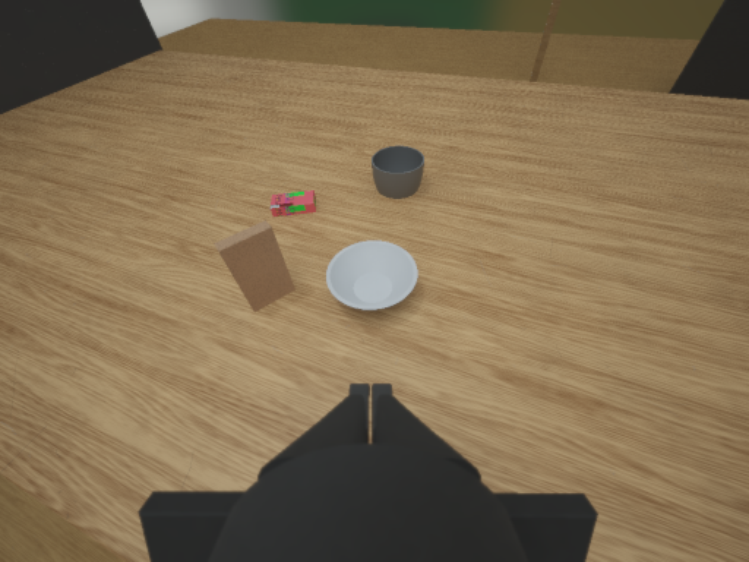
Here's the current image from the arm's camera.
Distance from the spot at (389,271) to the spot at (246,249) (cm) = 14
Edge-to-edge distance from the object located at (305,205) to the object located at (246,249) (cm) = 12
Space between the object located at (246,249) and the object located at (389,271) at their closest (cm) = 4
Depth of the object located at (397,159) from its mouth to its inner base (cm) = 4
